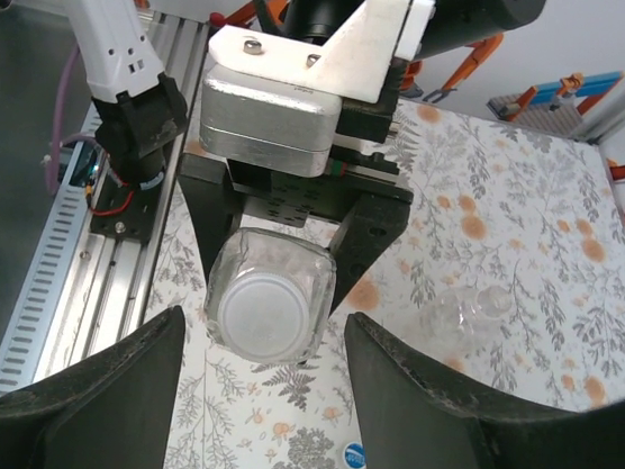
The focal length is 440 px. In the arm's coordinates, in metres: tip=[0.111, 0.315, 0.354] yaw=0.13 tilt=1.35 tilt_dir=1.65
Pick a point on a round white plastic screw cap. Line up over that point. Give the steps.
Round white plastic screw cap: pixel (264, 314)
Spot straight below the gripper: (261, 324)
Gap right in the picture ≈ 0.000 m
Gap up in the picture ≈ 0.003 m
Picture right, in the arm's axes = (cos(yaw), sin(yaw)) = (cos(0.13), sin(0.13)) = (0.992, 0.130)
Picture up, in the arm's axes = (-sin(yaw), cos(yaw)) = (-0.130, 0.992)
Move = gap right * picture right + gap up * picture up = 0.000 * (0.992, 0.130) + 0.003 * (-0.130, 0.992) = (0.000, 0.003) m
New position = tip + move = (0.111, 0.315) + (0.000, 0.003) = (0.111, 0.318) m
Distance to move = sqrt(0.000^2 + 0.003^2) = 0.003 m
Lined up before moving (within 0.02 m)? 0.003 < 0.02, so yes
